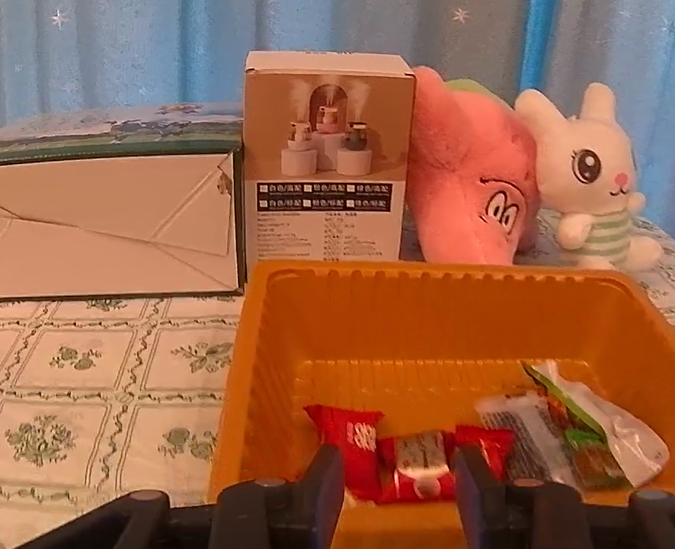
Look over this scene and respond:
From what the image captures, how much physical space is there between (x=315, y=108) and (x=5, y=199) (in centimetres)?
26.5

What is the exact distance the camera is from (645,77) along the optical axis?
1.984 feet

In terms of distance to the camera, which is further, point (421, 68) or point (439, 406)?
point (421, 68)

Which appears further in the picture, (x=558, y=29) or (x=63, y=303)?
(x=558, y=29)

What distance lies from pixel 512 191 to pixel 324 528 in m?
0.441

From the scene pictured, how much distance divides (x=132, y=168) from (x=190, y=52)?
1.353 ft

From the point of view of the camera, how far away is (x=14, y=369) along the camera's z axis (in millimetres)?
370

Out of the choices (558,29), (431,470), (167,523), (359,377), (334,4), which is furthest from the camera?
(334,4)

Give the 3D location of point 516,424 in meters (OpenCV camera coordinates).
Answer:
(0.103, 0.086, 0.309)

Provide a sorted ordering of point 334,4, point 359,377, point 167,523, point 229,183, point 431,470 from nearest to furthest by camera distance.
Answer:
point 167,523
point 431,470
point 359,377
point 229,183
point 334,4

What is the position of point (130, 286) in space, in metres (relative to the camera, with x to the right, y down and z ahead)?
(-0.175, 0.008, 0.458)

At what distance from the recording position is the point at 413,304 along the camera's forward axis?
1.263 ft

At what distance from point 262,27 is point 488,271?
498 mm

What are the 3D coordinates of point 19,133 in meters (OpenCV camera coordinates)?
(-0.313, -0.141, 0.482)

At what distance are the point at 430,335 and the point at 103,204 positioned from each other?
10.76 inches

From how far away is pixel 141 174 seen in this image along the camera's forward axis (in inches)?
16.51

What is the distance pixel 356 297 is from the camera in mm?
383

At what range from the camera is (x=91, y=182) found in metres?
0.418

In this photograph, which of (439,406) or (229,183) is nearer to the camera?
(439,406)

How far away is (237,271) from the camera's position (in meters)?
0.464

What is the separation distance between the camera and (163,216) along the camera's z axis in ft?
1.431

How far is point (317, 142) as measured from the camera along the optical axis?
444 mm
